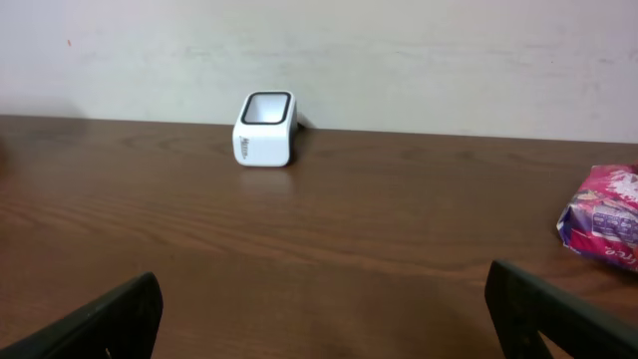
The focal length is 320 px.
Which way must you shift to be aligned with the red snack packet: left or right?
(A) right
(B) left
A
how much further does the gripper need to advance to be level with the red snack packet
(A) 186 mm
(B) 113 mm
A
